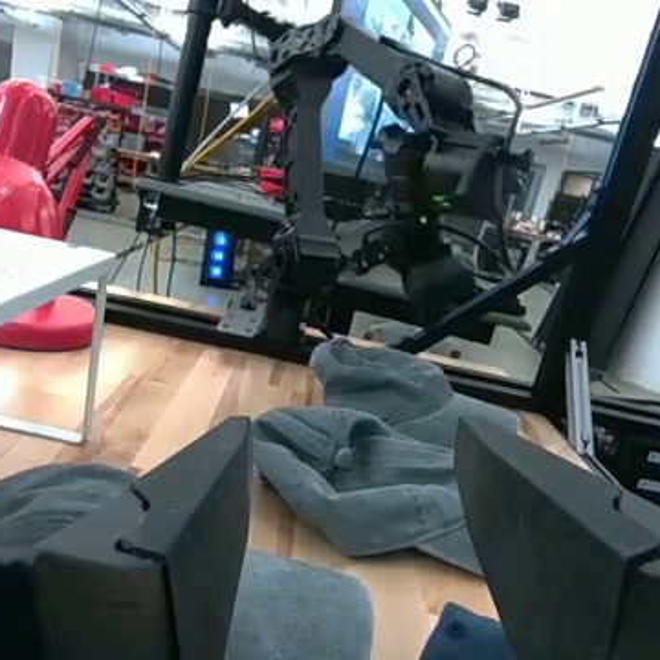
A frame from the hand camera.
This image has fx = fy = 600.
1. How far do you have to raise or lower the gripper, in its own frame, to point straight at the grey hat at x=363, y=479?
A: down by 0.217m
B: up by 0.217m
A
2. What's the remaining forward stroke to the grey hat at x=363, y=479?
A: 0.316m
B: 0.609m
A
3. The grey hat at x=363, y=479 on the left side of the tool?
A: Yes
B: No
B
